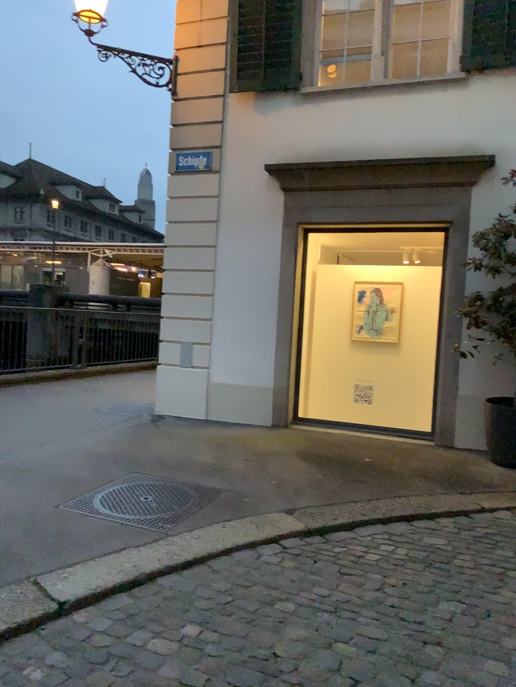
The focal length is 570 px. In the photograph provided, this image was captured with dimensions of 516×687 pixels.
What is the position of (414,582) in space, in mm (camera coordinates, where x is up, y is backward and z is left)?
(-1222, -2822, -777)

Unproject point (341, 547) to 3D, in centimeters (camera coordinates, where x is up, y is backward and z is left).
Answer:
(-119, -321, -48)

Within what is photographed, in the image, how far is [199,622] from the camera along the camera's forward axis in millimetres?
2438

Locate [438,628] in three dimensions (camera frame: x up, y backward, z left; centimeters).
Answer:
(-124, -241, -77)

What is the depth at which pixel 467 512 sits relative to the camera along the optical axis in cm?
385

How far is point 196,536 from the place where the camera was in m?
3.25

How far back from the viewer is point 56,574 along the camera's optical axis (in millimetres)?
2762

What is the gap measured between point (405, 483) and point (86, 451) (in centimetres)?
259

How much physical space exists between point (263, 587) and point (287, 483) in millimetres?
1515

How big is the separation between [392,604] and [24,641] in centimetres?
159

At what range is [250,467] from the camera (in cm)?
459

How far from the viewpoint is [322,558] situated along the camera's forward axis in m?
3.07

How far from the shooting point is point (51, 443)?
4.86 m

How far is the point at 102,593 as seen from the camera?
8.66 ft

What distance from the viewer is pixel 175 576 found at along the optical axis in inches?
111
